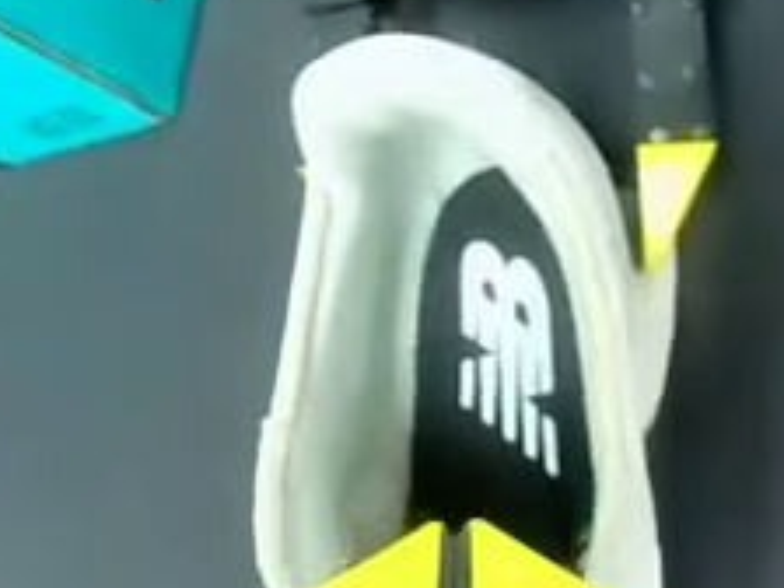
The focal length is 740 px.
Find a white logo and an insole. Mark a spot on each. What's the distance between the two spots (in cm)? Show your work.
White logo: at (502, 288), depth: about 19.7 cm
Insole: at (502, 446), depth: about 18.7 cm
Offset in the image plane: about 4.1 cm
Depth offset = 19.7 - 18.7 = 1.0 cm
Total distance = sqrt(offset in the image plane^2 + depth offset^2) = sqrt(4.1^2 + 1.0^2) = 4.2 cm
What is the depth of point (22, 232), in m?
0.338
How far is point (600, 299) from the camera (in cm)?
15.1
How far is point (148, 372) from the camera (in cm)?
28.5
